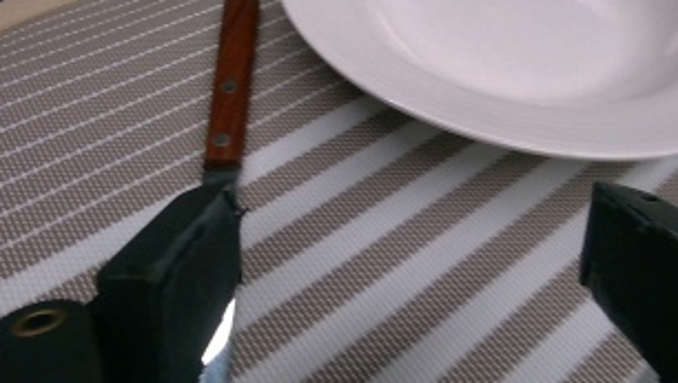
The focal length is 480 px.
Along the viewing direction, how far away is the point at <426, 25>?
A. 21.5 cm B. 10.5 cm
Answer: A.
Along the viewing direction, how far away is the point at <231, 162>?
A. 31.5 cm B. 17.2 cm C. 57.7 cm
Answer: B.
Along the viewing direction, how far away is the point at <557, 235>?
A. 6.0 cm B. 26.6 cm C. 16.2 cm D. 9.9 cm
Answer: C.
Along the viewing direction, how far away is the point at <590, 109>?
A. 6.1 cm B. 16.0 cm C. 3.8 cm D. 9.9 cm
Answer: B.
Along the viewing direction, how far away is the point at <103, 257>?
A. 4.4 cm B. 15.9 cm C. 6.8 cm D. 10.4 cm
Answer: B.
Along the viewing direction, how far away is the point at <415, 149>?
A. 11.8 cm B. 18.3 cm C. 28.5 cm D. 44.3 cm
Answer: B.
